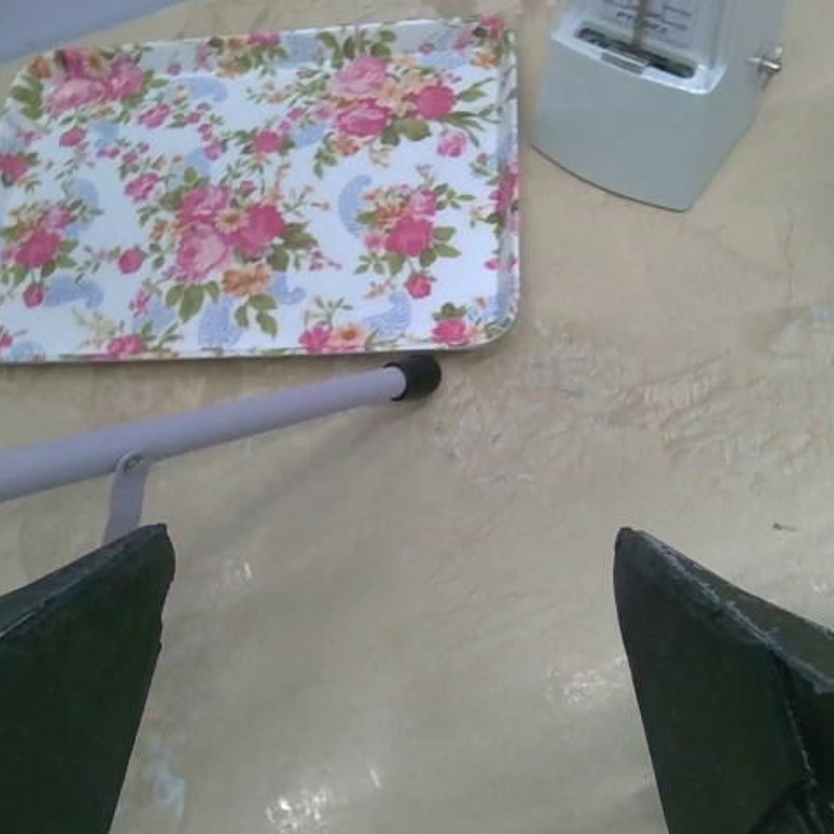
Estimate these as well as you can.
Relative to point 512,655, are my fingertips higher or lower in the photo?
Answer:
Higher.
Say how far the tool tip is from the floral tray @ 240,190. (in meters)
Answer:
Roughly 0.307 m.
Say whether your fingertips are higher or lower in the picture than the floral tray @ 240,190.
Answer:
Lower.
